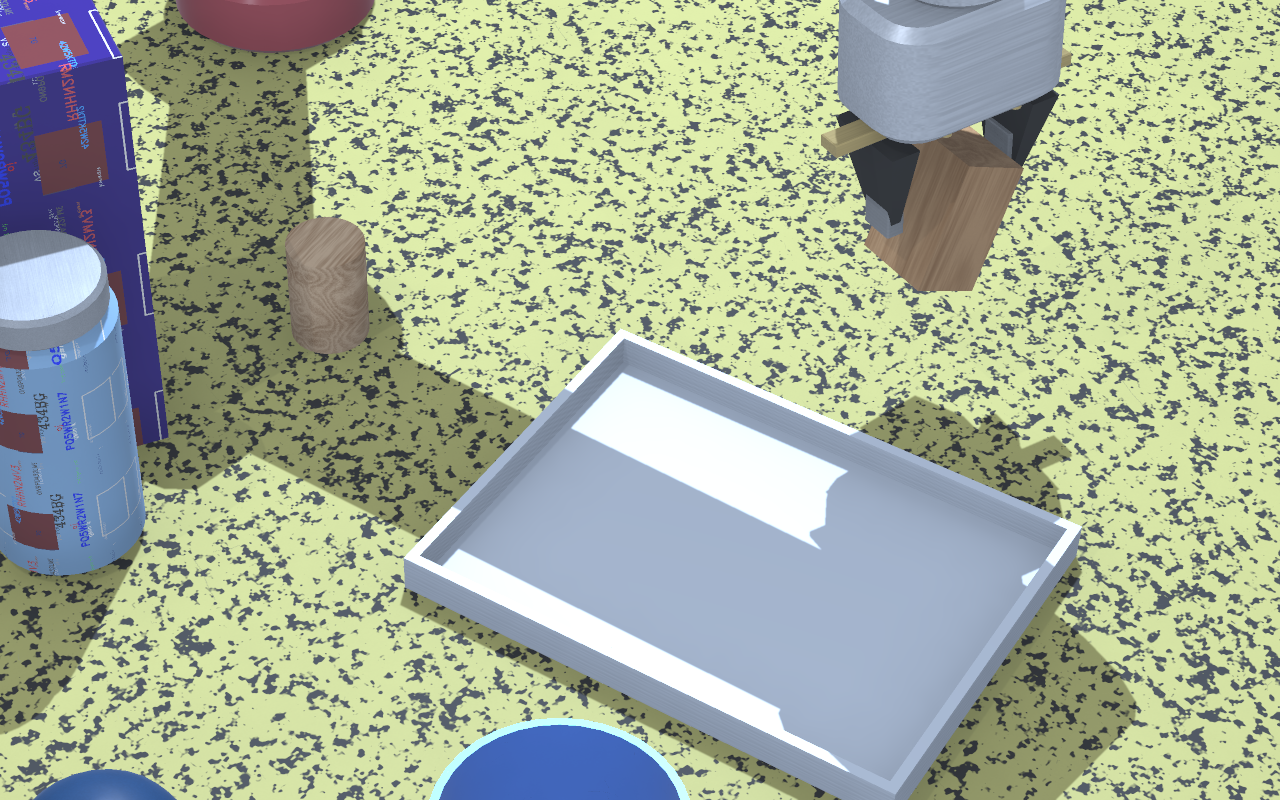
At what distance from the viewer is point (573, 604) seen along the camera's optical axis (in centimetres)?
108.2

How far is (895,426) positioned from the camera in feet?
3.83

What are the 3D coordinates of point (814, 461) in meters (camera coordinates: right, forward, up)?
(0.073, 1.145, -0.026)

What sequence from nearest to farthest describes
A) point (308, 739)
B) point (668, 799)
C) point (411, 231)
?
point (668, 799) < point (308, 739) < point (411, 231)

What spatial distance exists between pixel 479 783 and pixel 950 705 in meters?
0.19

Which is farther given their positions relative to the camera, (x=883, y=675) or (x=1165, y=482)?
(x=1165, y=482)

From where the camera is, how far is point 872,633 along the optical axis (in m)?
1.07

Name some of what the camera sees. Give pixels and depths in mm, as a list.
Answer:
- cylinder [327,285]: 1163 mm
- jar [64,410]: 1023 mm

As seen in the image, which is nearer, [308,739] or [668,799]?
[668,799]

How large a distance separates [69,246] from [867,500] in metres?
0.34

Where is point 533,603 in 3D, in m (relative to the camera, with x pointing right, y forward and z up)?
(-0.042, 1.082, -0.080)

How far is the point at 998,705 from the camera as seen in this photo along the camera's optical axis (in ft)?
3.46

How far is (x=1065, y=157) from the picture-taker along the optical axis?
1.31 metres

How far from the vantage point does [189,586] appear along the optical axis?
3.566 ft

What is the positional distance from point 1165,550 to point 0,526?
467mm

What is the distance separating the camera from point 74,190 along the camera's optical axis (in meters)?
1.04

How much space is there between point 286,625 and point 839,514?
229 mm

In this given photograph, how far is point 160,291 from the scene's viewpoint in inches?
47.87
